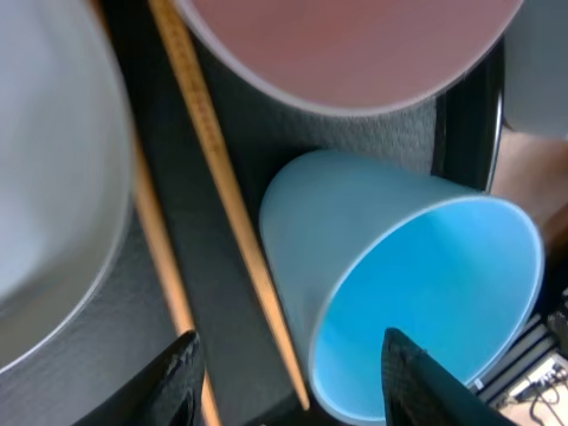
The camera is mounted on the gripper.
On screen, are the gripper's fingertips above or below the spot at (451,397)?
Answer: In the camera image, the gripper's fingertips are above the spot at (451,397).
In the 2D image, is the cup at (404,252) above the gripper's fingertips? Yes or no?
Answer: Yes.
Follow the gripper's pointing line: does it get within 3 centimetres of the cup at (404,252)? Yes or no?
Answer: no
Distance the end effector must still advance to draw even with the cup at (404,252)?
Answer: Roughly 6 centimetres ahead of the tips.
